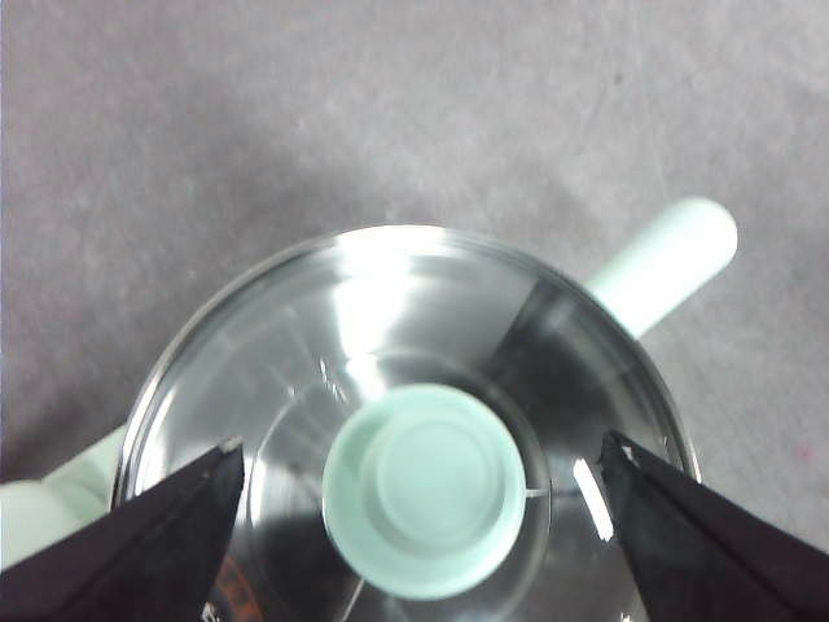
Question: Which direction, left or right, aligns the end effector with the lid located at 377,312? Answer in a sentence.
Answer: The side of the gripper that the lid located at 377,312 is on is the left.

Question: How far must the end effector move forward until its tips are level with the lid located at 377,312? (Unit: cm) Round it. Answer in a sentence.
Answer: The approach-axis offset between the TCP and the lid located at 377,312 is 8 cm.

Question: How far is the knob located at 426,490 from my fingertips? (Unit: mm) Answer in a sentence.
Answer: The Euclidean distance from the gripper fingertips to the knob located at 426,490 is 8 mm.

